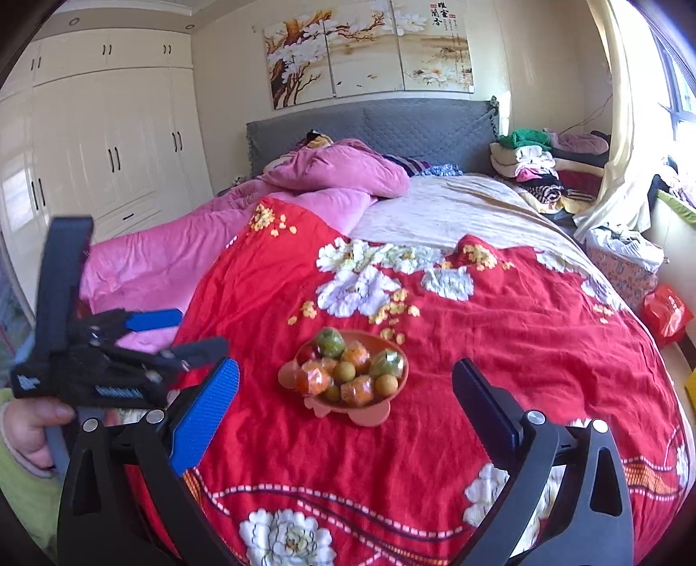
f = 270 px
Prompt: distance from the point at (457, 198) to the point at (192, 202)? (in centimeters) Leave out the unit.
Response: 253.6

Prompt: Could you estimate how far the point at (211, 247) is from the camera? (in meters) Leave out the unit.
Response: 0.512

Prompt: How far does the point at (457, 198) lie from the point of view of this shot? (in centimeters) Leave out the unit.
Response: 108.4

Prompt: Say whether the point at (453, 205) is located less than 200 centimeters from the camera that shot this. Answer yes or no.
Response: Yes

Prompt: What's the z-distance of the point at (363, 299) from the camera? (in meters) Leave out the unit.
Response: 0.475

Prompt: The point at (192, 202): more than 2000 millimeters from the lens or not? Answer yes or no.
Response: Yes

